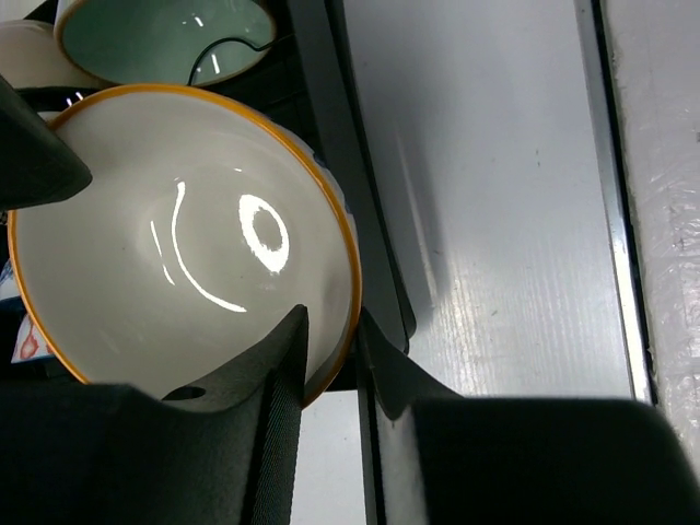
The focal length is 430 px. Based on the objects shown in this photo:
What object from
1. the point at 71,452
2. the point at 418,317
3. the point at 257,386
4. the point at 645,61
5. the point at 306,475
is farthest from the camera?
the point at 306,475

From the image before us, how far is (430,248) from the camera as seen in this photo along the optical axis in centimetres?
31.1

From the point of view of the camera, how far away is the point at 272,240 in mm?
161

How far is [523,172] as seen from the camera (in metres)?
0.280

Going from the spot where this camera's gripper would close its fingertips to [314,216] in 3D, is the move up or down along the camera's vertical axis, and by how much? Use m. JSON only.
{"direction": "up", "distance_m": 0.034}

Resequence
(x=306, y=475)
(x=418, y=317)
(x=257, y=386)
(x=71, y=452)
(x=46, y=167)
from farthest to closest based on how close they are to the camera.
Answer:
1. (x=306, y=475)
2. (x=418, y=317)
3. (x=46, y=167)
4. (x=257, y=386)
5. (x=71, y=452)

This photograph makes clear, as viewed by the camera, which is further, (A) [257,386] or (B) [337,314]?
(B) [337,314]

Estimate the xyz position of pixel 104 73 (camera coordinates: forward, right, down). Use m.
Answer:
(0.266, -0.153, -0.120)

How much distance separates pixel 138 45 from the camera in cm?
26.6

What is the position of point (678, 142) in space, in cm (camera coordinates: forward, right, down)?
(24.3, 18.9, -7.0)

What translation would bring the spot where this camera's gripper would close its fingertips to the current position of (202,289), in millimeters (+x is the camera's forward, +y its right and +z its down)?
(23, -53, -8)

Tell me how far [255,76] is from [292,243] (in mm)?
207

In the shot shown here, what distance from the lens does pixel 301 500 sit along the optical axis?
394 mm

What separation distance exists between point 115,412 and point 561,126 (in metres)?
0.294

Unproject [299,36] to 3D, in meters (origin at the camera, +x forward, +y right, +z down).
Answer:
(0.215, -0.025, -0.115)

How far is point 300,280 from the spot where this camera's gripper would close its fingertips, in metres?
0.020

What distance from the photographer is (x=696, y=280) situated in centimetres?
24.9

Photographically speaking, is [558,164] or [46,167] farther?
[558,164]

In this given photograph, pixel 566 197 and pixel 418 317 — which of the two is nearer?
pixel 566 197

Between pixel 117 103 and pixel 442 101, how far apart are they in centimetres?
22.6

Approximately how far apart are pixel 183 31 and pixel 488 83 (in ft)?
0.661

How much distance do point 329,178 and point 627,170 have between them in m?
0.218

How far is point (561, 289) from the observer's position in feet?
0.924

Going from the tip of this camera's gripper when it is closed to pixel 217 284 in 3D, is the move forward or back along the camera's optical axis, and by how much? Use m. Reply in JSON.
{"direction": "forward", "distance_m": 0.023}

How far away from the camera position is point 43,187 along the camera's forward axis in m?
0.120

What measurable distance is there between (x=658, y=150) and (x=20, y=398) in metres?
0.308

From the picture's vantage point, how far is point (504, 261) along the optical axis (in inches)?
11.53
